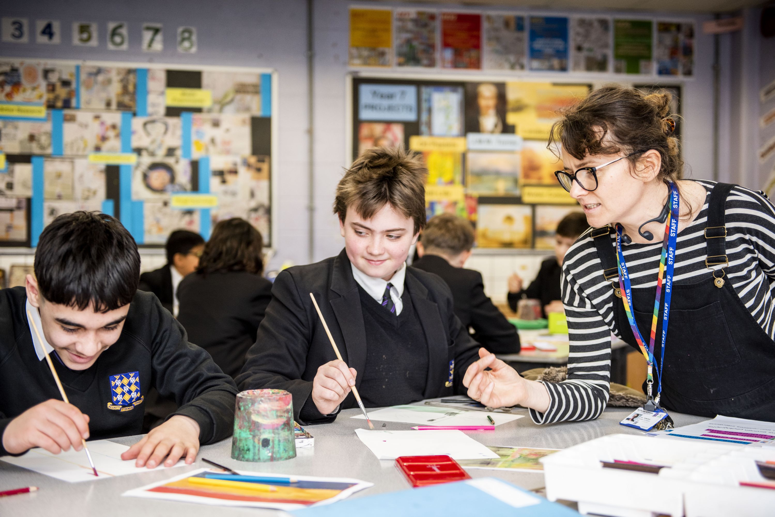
Relative to the camera, the teacher's eyeglasses at pixel (585, 175) is deeper than the blue pencil at pixel (252, 478) by 0.34m.
Looking at the paint-covered plastic cup at pixel (263, 426) and the rainbow lanyard, the camera sits closer to the paint-covered plastic cup.
The id badge at pixel (645, 418) is at a depth of 1.67m.
The paintbrush at pixel (58, 383) appears at a camera distance of 1.47m.
